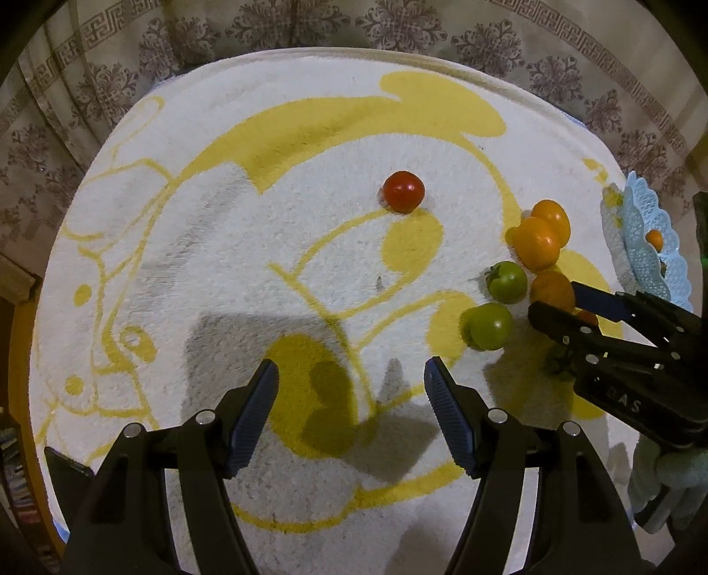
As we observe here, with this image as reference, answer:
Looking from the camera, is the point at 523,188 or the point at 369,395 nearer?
the point at 369,395

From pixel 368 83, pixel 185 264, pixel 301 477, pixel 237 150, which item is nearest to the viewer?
pixel 301 477

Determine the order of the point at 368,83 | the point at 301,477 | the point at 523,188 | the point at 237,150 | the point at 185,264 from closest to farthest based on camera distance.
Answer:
1. the point at 301,477
2. the point at 185,264
3. the point at 237,150
4. the point at 523,188
5. the point at 368,83

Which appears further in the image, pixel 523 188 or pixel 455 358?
pixel 523 188

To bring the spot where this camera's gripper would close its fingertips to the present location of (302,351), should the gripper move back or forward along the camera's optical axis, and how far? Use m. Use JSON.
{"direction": "forward", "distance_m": 0.019}

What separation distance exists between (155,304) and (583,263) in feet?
1.178

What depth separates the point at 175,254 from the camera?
15.6 centimetres

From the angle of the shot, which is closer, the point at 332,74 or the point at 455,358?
the point at 455,358

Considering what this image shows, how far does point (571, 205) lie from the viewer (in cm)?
21.1

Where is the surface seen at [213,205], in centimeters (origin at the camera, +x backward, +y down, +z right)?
(-16.8, -6.2, -9.7)

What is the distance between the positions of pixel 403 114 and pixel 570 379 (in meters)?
0.268

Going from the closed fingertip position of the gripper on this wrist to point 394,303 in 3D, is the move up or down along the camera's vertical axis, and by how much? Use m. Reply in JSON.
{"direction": "up", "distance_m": 0.028}

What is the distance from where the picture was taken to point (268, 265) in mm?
162

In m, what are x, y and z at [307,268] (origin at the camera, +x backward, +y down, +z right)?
(-0.165, -0.015, -0.027)

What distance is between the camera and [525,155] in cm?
22.5

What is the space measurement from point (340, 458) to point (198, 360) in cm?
10.1

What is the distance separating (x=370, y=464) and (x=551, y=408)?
0.462ft

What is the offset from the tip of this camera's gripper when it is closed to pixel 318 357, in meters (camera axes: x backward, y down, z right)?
(-0.019, 0.002, -0.018)

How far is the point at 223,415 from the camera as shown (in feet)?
0.253

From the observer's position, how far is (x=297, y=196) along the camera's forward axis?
0.586 ft

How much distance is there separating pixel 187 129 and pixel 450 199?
0.246 metres

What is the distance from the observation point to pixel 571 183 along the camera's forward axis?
0.725 feet

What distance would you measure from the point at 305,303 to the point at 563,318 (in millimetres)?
157

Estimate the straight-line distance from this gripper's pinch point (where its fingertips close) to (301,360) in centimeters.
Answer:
3.3

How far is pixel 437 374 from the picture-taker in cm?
10.4

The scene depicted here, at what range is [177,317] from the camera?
0.479ft

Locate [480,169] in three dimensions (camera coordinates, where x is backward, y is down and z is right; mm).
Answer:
(-208, -111, 117)
